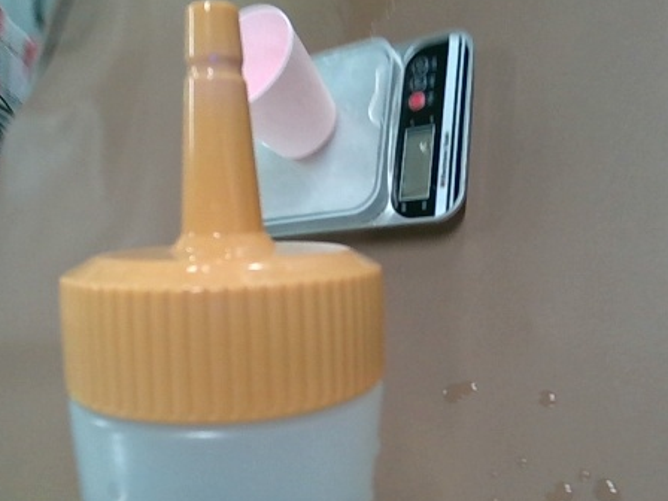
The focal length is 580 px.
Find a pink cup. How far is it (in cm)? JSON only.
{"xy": [291, 103], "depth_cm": 37.3}
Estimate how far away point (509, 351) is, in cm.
35.5
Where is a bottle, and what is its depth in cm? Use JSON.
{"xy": [225, 349], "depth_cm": 9.4}
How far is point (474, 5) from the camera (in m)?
0.438
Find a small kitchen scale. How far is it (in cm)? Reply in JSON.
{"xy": [391, 167], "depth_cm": 40.7}
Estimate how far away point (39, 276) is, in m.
0.631
